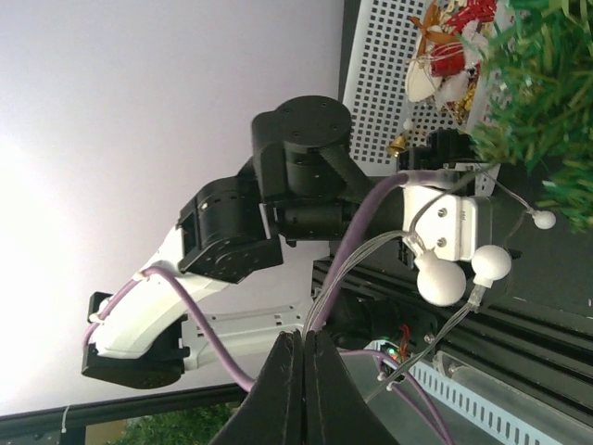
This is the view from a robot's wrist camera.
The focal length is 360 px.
How far is point (139, 32) from where the picture was taken?
A: 70 centimeters
B: 145 centimeters
C: 34 centimeters
D: 17 centimeters
-> A
For the log: distance between point (41, 300) and point (70, 414)?
A: 78 centimeters
B: 170 centimeters
-> A
If I drew a straight line from point (139, 32) to point (527, 179), how long would it be?
A: 35 centimeters
B: 148 centimeters
C: 72 centimeters
D: 305 centimeters
-> C
Say the depth of point (75, 194).
A: 38 centimeters
B: 68 centimeters
C: 123 centimeters
D: 21 centimeters
-> B
What depth does the camera see point (41, 300) at?
A: 69 centimeters
B: 145 centimeters
C: 647 centimeters
D: 306 centimeters
-> A
